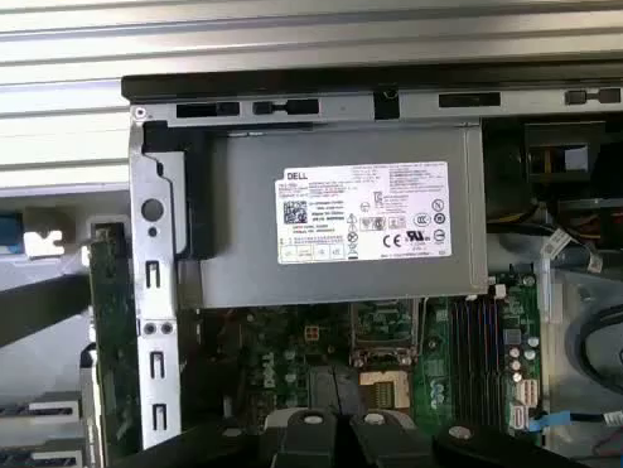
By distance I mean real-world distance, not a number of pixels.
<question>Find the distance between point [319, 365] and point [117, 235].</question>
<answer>169 millimetres</answer>
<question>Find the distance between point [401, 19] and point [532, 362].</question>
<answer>273 millimetres</answer>
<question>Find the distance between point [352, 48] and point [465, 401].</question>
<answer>276 millimetres</answer>
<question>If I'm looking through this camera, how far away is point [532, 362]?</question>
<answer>370 millimetres</answer>
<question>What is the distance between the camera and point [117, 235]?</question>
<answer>326 millimetres</answer>
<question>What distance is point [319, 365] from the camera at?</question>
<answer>366 millimetres</answer>
